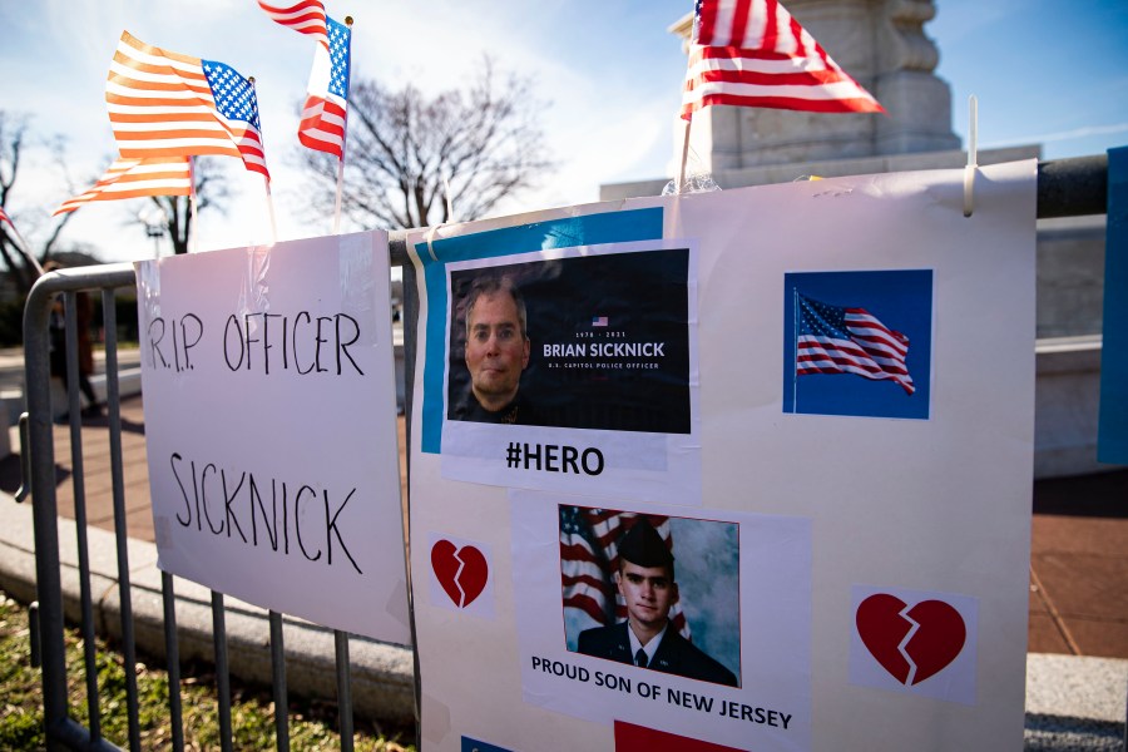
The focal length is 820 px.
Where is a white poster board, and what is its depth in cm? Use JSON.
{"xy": [276, 428], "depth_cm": 113.8}
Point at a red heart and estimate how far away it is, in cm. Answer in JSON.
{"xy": [923, 642], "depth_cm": 75.4}
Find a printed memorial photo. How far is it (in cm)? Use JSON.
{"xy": [574, 341], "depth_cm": 89.0}
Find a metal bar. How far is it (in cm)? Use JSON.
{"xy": [82, 513], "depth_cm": 142.9}
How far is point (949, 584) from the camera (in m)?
0.739
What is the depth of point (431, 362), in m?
0.987
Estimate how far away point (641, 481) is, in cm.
85.0
